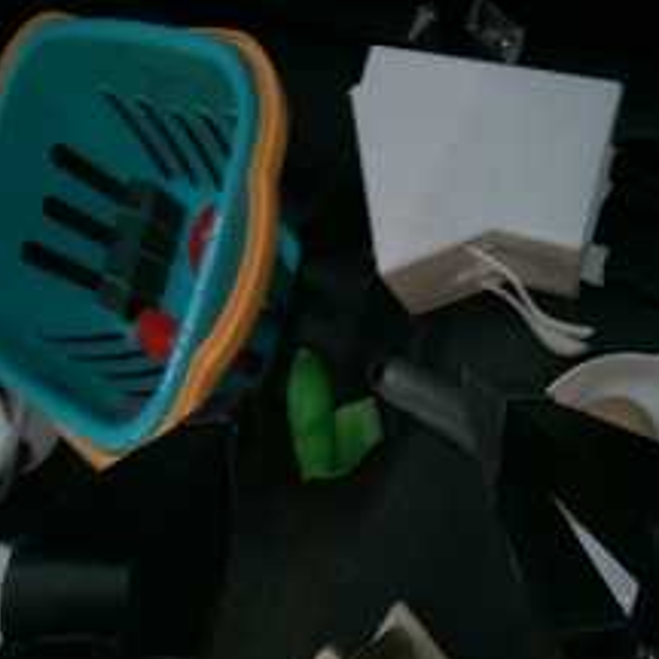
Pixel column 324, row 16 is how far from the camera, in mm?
Around 396 mm.

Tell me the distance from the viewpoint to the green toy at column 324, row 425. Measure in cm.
Around 32 cm.

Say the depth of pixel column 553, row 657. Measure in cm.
Around 10 cm.

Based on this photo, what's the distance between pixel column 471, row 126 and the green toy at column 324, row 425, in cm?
Around 17 cm.

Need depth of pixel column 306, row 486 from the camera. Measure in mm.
Around 337 mm.

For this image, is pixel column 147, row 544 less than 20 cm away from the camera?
Yes.

